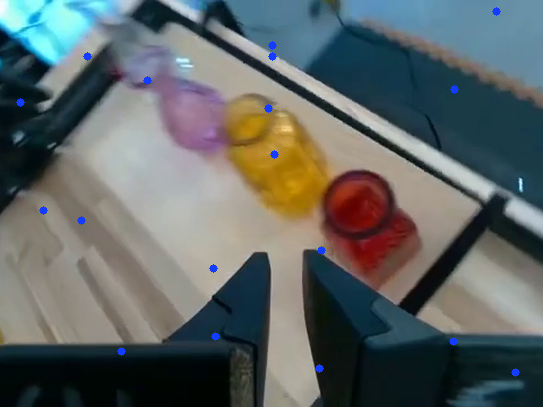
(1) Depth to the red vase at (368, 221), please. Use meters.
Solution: About 0.257m from the camera.
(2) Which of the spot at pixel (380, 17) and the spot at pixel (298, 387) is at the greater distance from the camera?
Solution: I'd go with the spot at pixel (380, 17).
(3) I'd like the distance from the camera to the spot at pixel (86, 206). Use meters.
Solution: The depth is 0.591m.
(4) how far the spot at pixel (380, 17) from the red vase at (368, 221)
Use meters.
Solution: Best guess: 1.546m.
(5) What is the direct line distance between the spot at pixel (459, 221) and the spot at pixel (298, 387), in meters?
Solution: About 0.170m, straight-line.
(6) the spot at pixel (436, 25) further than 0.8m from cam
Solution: Yes.
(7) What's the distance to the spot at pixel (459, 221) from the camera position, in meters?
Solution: It's 0.274m away.
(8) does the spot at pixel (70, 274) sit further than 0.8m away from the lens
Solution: No.
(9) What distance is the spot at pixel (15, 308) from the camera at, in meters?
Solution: Roughly 0.570m.
